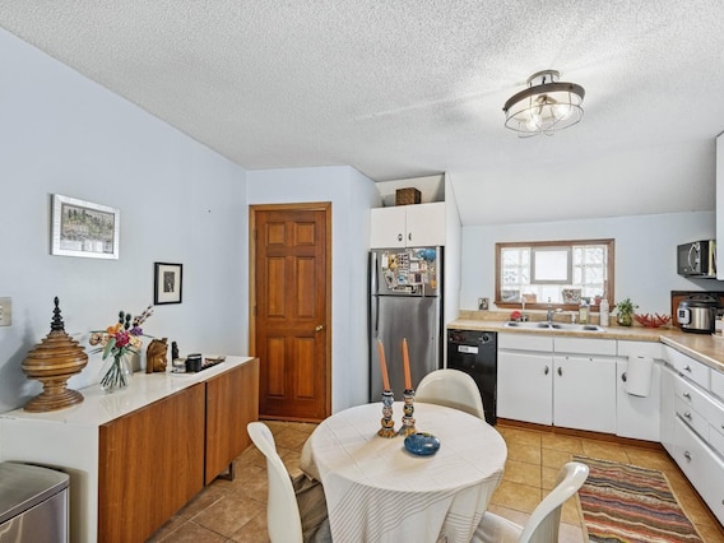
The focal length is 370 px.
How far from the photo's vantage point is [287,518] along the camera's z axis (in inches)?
49.7

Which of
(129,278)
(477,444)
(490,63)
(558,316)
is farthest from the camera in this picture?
(558,316)

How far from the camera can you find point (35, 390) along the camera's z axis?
1.84m

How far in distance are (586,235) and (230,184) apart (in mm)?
3504

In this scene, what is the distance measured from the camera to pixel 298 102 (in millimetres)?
2254

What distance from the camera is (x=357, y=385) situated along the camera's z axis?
3.54 metres

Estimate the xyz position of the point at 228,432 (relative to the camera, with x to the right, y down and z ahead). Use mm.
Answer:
(-855, 1039, 2402)

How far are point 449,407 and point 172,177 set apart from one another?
7.97 feet

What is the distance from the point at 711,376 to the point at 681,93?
1.61 meters

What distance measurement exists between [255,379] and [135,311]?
91 centimetres

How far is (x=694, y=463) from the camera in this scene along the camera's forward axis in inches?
86.9

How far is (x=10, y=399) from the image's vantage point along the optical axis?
173 cm

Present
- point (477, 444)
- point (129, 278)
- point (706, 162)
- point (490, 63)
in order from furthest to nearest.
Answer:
point (706, 162), point (129, 278), point (490, 63), point (477, 444)

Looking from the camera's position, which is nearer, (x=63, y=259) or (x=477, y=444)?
(x=477, y=444)

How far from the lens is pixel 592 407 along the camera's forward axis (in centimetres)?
305

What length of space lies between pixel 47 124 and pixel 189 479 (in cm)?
198

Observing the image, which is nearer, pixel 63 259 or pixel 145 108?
pixel 63 259

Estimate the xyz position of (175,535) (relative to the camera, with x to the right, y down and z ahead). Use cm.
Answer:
(-98, 140, 198)

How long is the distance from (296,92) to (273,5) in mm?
680

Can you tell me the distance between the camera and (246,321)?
3.57 m

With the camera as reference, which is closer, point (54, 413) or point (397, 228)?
point (54, 413)

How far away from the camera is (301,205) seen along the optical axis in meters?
3.51

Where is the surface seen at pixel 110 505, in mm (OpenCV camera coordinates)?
(-1065, 991, 1597)
